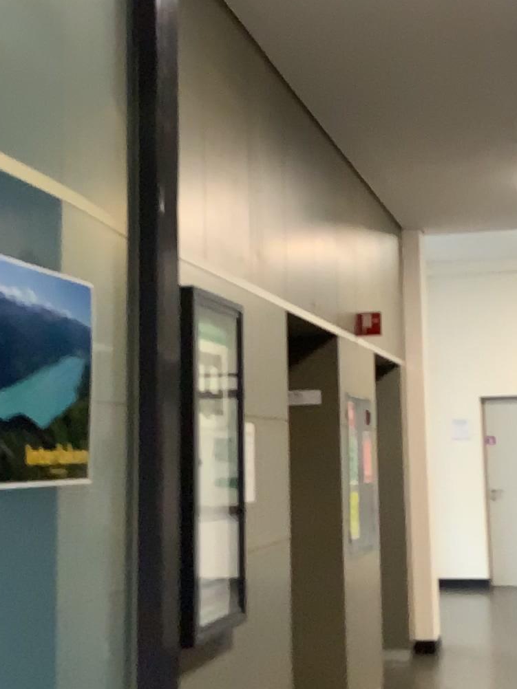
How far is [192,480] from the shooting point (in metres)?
3.15

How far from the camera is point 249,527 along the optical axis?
4225 millimetres

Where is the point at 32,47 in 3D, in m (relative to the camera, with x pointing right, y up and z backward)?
(-0.33, 0.43, -1.60)

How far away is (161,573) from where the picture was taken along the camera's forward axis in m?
1.78

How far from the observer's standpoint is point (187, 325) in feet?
10.9

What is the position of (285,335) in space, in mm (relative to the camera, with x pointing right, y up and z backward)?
(120, 39, -4860)

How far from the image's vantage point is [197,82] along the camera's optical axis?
12.6ft

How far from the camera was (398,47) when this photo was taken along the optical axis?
443 cm

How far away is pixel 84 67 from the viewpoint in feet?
5.83

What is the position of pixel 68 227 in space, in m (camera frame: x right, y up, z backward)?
(-0.29, 0.18, -1.70)

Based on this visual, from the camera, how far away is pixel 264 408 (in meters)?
4.46

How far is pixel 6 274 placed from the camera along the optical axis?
145 cm
